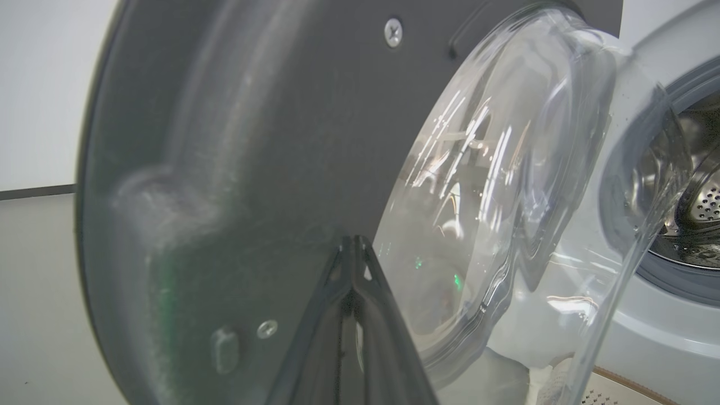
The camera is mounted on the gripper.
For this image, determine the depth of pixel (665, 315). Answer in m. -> 0.371 metres
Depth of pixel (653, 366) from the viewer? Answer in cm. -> 39.7 centimetres
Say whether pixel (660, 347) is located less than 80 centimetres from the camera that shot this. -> yes
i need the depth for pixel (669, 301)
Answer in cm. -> 36.6 centimetres
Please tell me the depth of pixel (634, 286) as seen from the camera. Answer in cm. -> 38.2 centimetres
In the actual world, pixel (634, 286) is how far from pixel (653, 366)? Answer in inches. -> 5.7 inches
